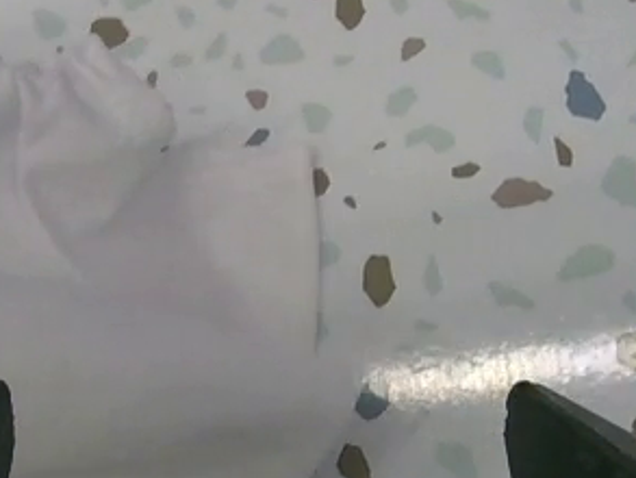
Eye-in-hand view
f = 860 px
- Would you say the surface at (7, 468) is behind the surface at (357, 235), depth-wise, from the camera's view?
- no
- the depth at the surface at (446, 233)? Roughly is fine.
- 33cm
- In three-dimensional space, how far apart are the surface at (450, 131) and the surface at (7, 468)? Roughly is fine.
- 24cm
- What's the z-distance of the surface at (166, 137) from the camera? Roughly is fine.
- 36cm
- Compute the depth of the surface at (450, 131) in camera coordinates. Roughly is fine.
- 34cm
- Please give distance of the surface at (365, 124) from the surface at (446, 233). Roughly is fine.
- 6cm
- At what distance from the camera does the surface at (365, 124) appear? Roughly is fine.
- 35cm
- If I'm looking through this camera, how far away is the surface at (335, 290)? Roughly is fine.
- 33cm
